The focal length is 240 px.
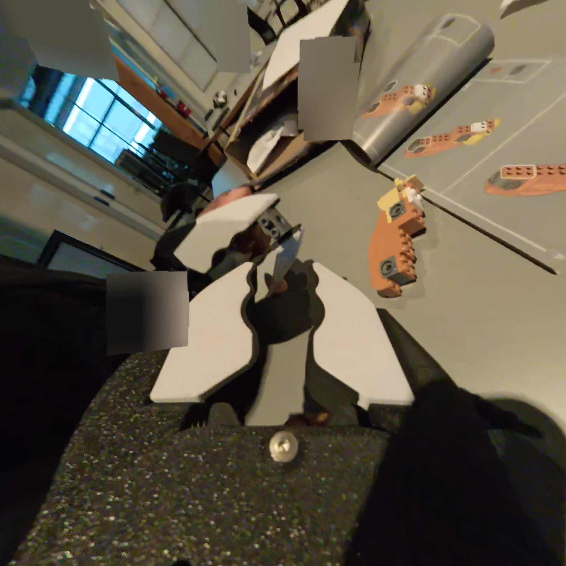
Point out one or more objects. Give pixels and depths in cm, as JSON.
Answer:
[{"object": "orange-brown lego build", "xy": [395, 245], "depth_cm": 18.1}, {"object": "instruction sheet", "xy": [490, 128], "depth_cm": 18.7}]

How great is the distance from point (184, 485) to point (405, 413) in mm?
52

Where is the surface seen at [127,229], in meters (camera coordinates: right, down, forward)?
(-1.930, -0.663, 2.942)

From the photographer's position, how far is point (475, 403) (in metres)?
0.126

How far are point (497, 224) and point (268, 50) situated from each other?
2.144 m

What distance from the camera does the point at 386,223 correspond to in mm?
197

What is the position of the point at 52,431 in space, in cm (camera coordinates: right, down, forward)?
(-16.0, 10.3, 16.4)

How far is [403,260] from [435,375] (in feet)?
0.393

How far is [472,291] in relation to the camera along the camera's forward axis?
0.493ft

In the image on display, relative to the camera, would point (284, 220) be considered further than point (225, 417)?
Yes

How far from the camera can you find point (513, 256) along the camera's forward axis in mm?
144

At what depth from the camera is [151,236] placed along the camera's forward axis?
10.537 ft

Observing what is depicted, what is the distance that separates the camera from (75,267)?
2.355 ft

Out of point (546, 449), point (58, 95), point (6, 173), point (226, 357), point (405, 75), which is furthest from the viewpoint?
point (58, 95)

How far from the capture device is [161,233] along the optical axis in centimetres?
331.3

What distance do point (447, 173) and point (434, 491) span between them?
8.90 inches

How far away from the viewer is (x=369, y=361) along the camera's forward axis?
73 mm

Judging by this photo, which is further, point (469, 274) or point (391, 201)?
point (391, 201)
